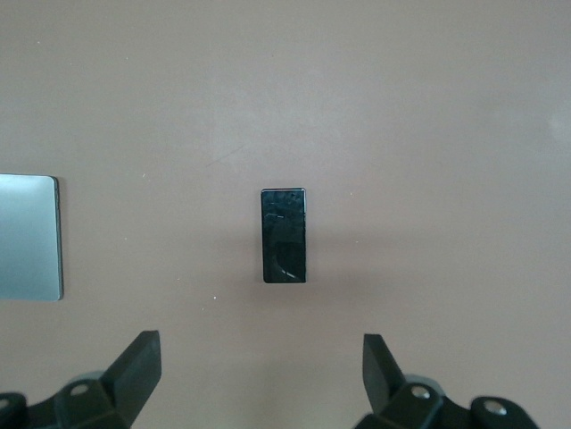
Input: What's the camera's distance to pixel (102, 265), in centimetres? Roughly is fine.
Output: 58 centimetres
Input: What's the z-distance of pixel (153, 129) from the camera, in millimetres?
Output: 553 millimetres
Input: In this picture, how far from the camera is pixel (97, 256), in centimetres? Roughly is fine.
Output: 58 centimetres
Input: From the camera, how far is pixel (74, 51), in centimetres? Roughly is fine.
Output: 54 centimetres
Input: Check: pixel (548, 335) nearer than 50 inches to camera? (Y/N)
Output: Y
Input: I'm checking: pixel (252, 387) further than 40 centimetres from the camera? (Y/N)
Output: Y
